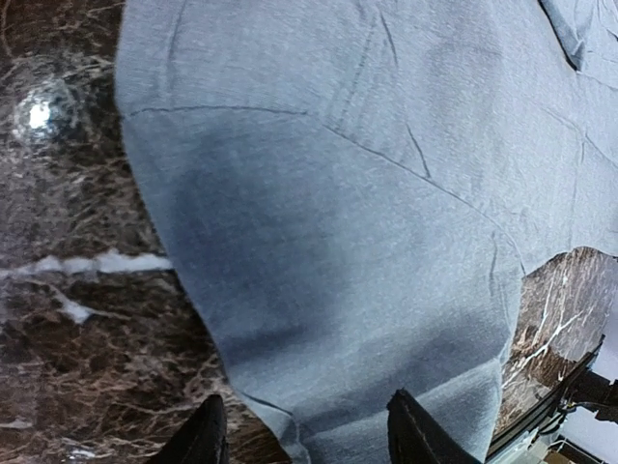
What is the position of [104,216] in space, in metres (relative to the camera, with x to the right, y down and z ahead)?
(-0.052, -0.005, 0.077)

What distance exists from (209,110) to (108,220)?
0.04 metres

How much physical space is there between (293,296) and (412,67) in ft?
0.30

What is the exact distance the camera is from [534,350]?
23.3cm

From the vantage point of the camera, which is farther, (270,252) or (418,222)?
(418,222)

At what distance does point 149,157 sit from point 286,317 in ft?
0.21

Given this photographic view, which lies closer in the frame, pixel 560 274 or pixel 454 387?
pixel 454 387

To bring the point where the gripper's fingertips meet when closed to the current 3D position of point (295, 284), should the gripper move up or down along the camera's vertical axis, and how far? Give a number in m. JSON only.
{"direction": "up", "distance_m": 0.038}

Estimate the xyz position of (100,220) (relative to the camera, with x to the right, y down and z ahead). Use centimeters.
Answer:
(-5.3, -0.3, 7.6)

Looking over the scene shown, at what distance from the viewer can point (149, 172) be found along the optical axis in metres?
0.08

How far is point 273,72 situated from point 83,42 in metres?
0.05

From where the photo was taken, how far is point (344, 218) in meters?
0.11

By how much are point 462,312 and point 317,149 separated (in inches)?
4.03

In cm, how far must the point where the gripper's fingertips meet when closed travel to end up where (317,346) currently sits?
2.7

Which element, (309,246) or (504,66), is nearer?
(309,246)

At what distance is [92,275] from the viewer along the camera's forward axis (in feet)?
0.26

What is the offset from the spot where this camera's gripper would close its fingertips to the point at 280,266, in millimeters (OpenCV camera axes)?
(-9, -44, 8)

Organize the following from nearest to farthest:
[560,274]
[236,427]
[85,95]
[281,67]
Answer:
[85,95] → [281,67] → [236,427] → [560,274]

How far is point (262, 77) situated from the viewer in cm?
8.6

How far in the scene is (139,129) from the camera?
0.07 metres

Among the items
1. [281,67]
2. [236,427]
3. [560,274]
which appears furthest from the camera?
[560,274]

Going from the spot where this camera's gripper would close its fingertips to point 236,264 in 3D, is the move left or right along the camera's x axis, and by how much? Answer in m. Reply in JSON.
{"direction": "left", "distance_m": 0.021}

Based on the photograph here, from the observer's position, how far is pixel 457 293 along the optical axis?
5.53 inches

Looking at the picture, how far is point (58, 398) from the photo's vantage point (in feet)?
0.26

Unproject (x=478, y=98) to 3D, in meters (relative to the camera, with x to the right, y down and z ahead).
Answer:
(0.078, -0.059, 0.123)

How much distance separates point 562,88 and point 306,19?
7.56 inches

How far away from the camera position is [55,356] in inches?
3.00
